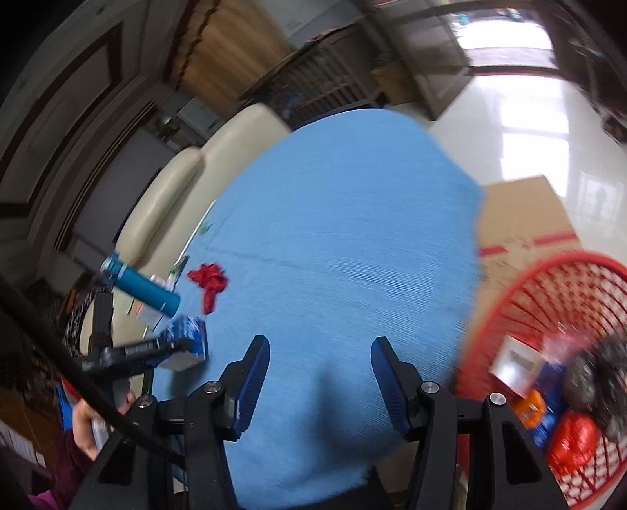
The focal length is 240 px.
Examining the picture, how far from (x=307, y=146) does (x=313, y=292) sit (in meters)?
0.413

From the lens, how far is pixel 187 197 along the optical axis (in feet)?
2.554

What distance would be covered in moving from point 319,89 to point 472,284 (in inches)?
89.10

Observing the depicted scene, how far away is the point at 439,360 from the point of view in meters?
0.147

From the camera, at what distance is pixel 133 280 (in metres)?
0.436

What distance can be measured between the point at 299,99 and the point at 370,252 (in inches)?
94.49

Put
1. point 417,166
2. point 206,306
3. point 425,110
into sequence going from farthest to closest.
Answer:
point 425,110
point 206,306
point 417,166

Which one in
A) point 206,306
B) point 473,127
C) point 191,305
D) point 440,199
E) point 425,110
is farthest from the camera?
point 425,110

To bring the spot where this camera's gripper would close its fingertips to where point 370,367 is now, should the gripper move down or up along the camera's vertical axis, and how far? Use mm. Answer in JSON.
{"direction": "down", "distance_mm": 32}

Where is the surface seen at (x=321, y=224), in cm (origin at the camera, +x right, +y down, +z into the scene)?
(0.6, -6.7, 30.5)

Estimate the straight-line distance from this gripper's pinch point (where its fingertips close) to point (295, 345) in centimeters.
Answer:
10.9

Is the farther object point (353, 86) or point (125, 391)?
point (353, 86)

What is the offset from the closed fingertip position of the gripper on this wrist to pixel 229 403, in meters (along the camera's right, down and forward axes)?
(-0.032, 0.008, -0.057)

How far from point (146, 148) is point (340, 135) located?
195.08 inches

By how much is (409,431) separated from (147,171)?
5142 mm

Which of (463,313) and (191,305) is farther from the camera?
(191,305)

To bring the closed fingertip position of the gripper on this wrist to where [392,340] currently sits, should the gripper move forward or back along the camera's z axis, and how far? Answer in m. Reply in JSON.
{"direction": "forward", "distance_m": 0.043}

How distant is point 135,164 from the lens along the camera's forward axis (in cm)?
325.7

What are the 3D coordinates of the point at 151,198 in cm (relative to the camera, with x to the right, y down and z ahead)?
(-60.1, -28.4, 69.3)

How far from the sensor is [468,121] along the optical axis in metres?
1.037

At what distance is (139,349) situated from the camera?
0.801ft

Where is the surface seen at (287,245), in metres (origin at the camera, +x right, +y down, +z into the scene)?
(-0.041, -0.043, 0.332)

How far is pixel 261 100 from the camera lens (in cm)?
210.3

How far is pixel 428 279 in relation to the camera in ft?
0.579

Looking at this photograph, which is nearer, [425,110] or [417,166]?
[417,166]

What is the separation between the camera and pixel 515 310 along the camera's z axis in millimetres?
156

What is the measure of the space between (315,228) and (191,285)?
1.270 ft
